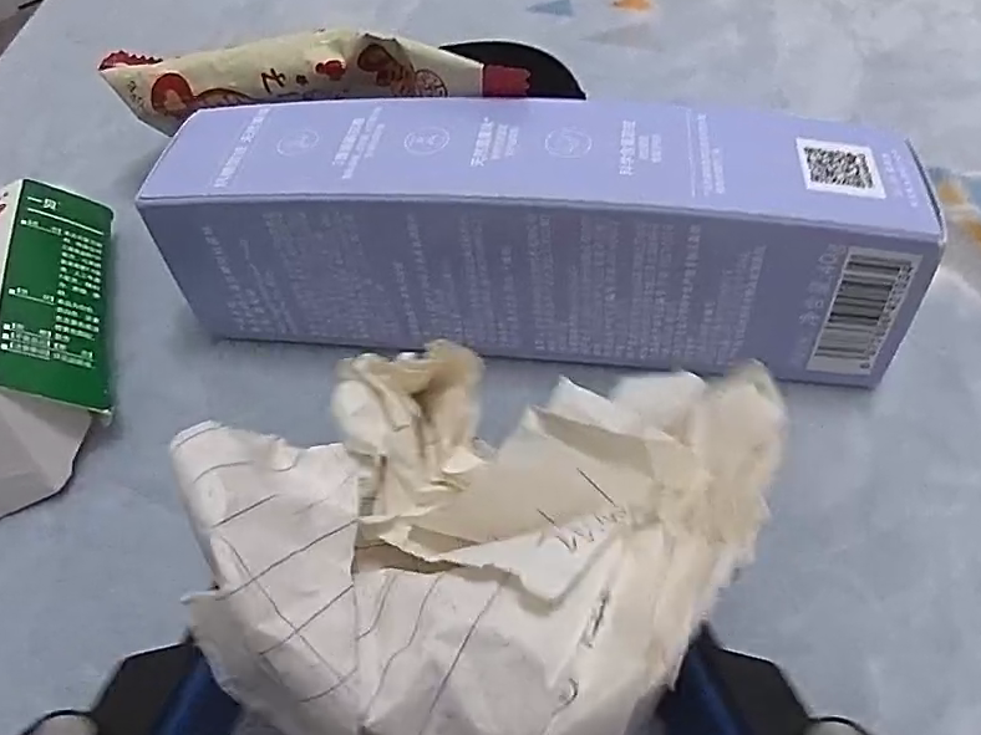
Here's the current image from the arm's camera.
To pick up the cardboard box at (611, 231), how wide is it across? Round it. 5 cm.
how far is the cardboard box at (611, 231) from the snack wrapper at (321, 62) in real life
Round it. 8 cm.
From the camera, how far is the cardboard box at (611, 231)? Round it. 12 cm.
